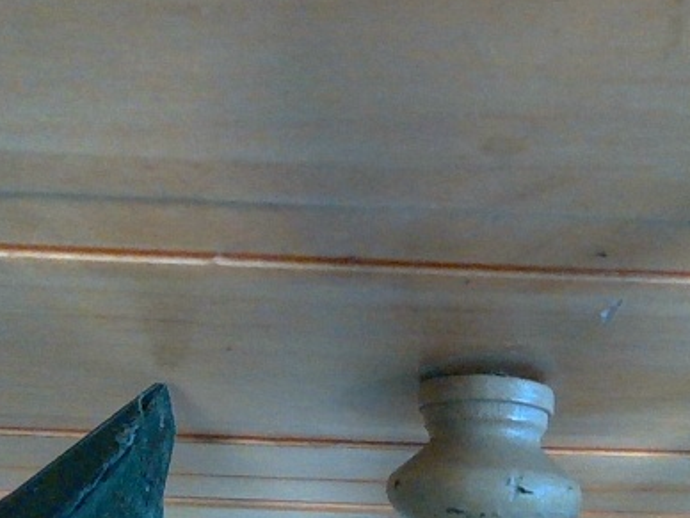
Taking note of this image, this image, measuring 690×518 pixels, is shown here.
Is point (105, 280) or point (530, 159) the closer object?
point (530, 159)

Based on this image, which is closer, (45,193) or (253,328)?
(45,193)

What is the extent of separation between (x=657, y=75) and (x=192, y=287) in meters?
0.050

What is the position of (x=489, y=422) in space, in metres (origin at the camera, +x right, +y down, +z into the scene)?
(0.019, 0.021, 0.090)

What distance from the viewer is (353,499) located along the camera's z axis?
17.7cm

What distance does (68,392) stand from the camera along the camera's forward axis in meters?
0.110

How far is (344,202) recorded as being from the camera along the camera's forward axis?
6.0cm

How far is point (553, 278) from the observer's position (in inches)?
2.70

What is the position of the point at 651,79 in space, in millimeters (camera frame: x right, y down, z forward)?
(22, -13, 49)

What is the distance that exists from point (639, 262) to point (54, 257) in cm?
5.7

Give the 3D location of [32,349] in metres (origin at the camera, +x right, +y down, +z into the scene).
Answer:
(-0.041, 0.012, 0.095)

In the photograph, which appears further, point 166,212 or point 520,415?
point 520,415

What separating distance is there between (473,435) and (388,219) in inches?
1.56

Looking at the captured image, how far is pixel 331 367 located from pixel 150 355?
24 millimetres

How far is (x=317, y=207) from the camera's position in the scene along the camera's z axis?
6.1 centimetres

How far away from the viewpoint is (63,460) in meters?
0.081

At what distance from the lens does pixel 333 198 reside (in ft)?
0.198

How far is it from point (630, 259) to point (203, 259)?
0.041 metres

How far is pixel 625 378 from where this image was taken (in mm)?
93

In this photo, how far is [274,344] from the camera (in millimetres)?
89

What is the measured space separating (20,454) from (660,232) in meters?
0.133
